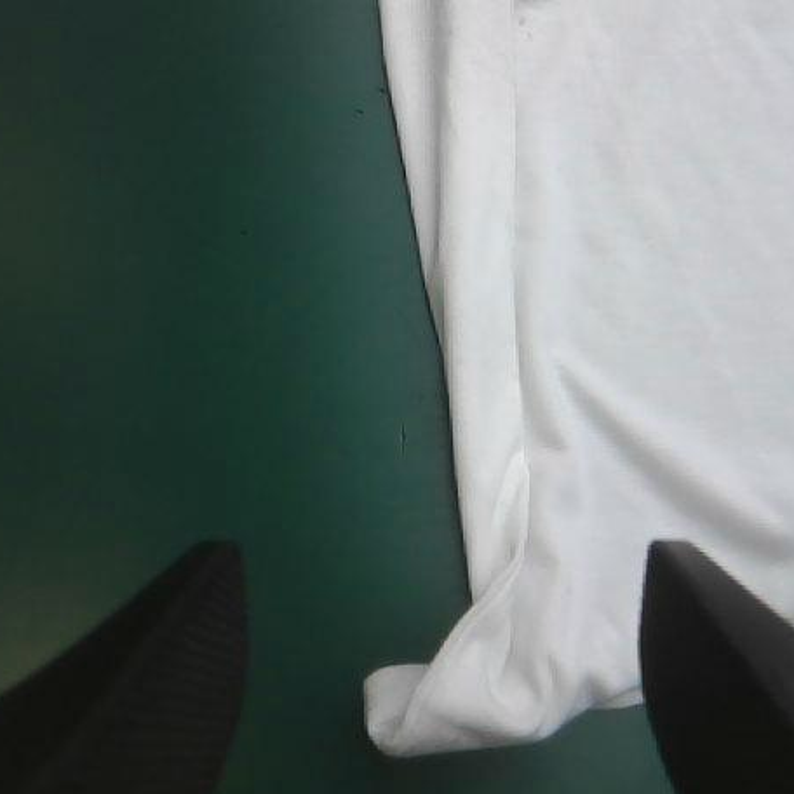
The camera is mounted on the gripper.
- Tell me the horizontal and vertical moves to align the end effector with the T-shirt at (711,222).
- Aiming the tool tip at the T-shirt at (711,222) without moving forward requires 107 millimeters right and 8 millimeters up.
